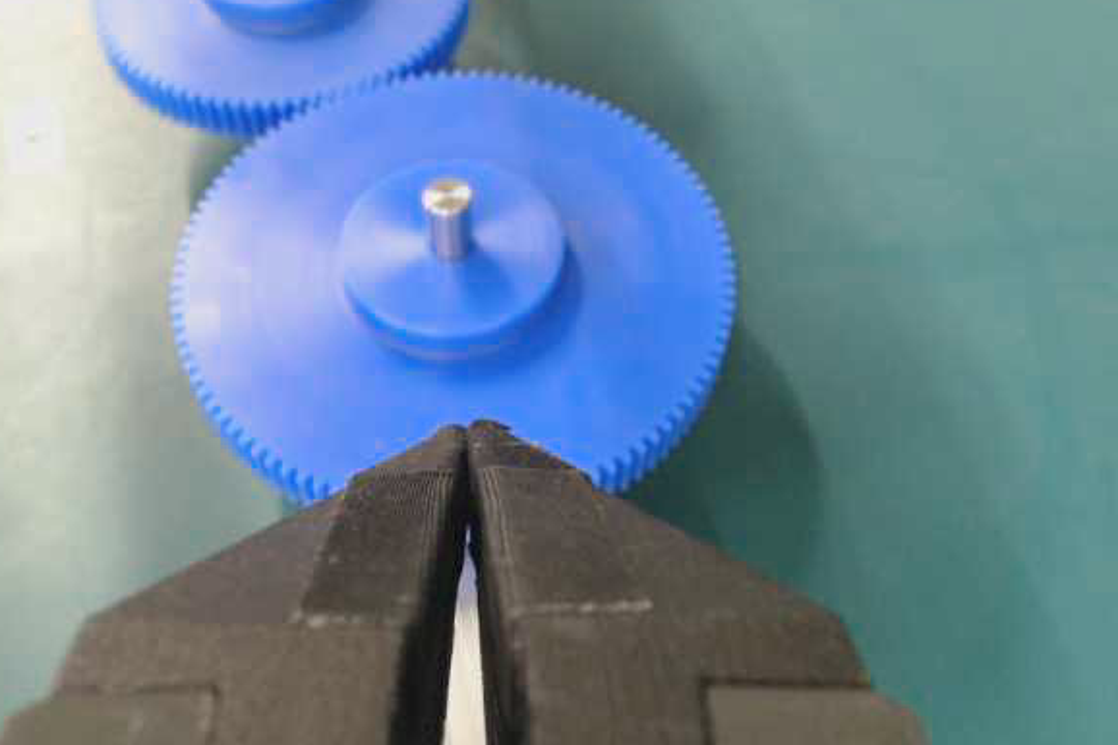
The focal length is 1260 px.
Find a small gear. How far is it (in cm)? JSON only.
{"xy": [441, 250], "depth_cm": 32.5}
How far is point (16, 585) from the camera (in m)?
0.347
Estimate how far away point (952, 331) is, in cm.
38.2
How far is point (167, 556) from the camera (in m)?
0.350
